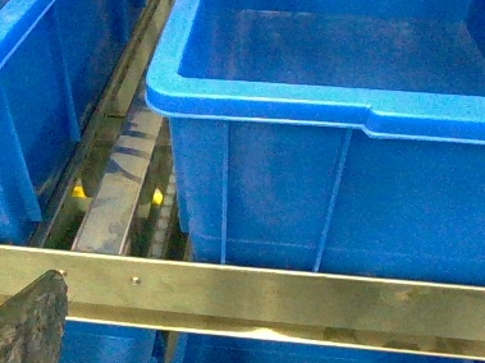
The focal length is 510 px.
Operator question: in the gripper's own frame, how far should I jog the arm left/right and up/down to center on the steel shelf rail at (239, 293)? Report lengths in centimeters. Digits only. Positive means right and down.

0.2, 17.5

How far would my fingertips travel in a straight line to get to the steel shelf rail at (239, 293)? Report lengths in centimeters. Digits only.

25.5

